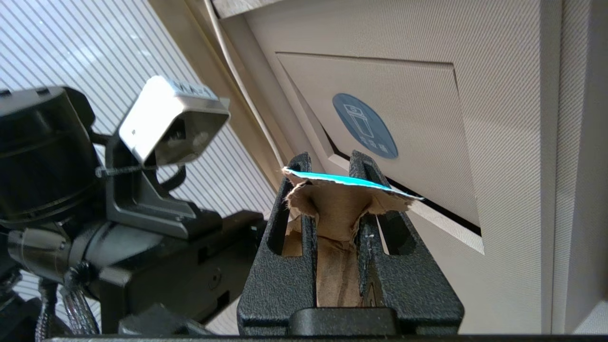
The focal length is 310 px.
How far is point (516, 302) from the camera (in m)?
0.293
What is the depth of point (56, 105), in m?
0.161
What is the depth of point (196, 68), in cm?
51.8
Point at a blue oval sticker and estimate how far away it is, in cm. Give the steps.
Location: (364, 124)
Opposite edges: (339, 93), (392, 158)
Size in the image = sqrt((392 - 339)**2 + (158 - 93)**2) = 84 px
True size ~ 9.2 cm
Distance = focal length * true size / size in the image = 310 * 9.2 / 84 = 34.0 cm
